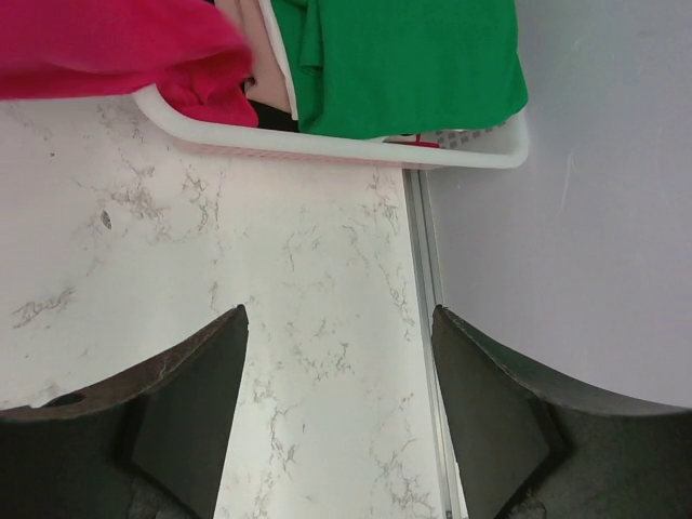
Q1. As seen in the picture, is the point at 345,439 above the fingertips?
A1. No.

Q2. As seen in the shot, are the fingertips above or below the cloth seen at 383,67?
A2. In the shot, the fingertips are below the cloth seen at 383,67.

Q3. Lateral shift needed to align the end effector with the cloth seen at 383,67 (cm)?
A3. Best guess: 3 centimeters to the right.

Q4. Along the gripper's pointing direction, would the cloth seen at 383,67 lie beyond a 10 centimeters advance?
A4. yes

